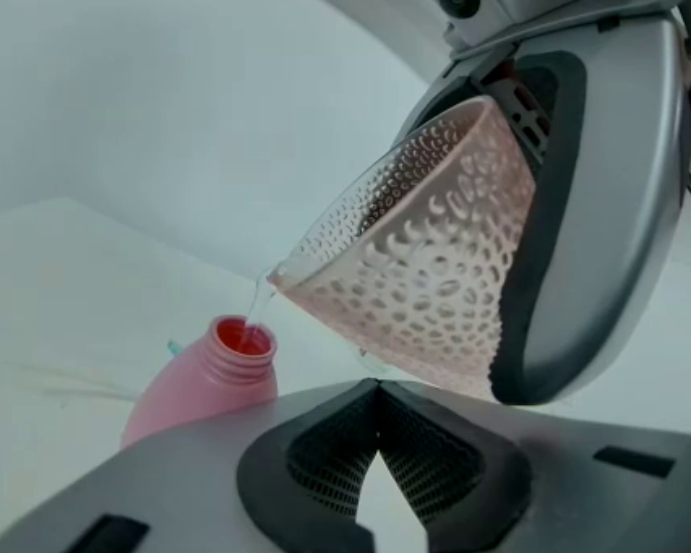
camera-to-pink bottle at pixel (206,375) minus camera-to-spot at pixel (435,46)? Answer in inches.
Approximately -12.9 inches.
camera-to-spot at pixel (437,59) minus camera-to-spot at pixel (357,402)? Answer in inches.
Approximately 13.6 inches.
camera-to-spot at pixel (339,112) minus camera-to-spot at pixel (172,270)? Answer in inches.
Approximately 3.3 inches.
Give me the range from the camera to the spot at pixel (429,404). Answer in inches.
About 3.2 inches.
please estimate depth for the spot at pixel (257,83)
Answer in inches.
Around 14.8 inches.
